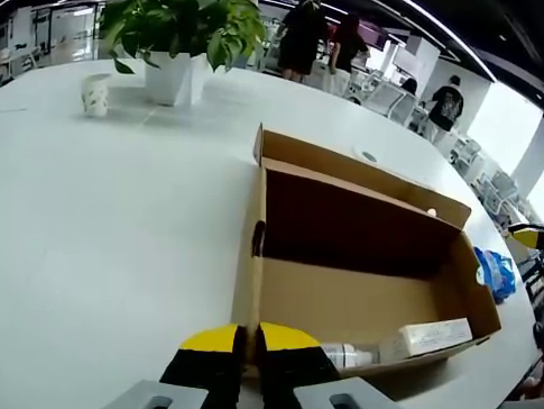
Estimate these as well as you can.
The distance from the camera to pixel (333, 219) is 222 mm.
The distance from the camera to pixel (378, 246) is 250 mm.
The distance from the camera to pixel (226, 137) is 410 mm.
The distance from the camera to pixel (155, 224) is 235 mm.
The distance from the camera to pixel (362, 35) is 2473 mm.
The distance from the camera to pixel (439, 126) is 2835 mm.
